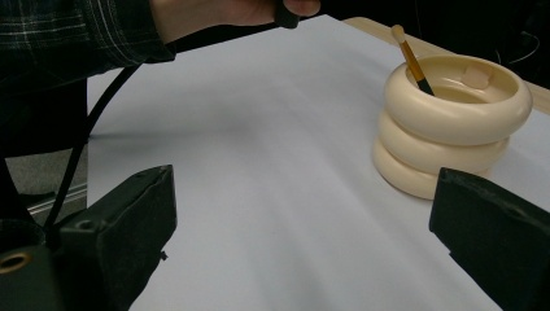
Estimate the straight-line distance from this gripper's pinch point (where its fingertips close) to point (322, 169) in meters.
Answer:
0.186

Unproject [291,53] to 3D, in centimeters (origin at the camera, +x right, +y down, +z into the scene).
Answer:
(2.9, -18.2, 50.1)

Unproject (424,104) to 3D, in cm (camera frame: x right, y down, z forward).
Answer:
(10.7, -3.7, 20.0)

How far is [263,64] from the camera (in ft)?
1.571

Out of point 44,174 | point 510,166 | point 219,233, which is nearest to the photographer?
point 219,233

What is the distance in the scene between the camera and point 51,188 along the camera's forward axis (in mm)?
1152

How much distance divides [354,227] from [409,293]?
2.45 inches

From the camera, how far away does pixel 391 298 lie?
19.8 cm

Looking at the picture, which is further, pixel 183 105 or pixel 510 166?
pixel 183 105

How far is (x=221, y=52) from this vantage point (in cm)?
52.7

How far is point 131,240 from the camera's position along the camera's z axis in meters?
0.065

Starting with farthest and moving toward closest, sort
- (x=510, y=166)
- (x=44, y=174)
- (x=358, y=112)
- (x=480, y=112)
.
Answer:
1. (x=44, y=174)
2. (x=358, y=112)
3. (x=510, y=166)
4. (x=480, y=112)

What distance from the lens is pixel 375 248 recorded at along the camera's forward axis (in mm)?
226

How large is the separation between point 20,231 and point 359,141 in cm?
37.9

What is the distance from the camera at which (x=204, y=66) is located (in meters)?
0.490

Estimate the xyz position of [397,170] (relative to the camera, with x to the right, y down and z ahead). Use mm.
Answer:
(108, 13, 248)

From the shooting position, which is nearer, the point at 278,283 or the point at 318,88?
the point at 278,283

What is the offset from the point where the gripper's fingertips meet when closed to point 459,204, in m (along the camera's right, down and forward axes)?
(0.042, 0.007, -0.035)

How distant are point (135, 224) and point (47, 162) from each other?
1.562 metres

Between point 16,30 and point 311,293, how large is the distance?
1.080 feet

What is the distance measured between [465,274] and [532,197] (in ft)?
0.363

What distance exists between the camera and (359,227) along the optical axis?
0.792ft

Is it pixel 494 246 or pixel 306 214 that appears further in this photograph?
pixel 306 214

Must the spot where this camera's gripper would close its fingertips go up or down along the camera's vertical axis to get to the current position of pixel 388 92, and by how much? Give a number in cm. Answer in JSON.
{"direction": "up", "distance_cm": 5.8}

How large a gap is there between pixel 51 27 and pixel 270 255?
272 mm

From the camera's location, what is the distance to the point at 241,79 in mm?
447

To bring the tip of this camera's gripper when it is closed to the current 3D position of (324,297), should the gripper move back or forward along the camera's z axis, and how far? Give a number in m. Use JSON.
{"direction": "forward", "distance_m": 0.090}
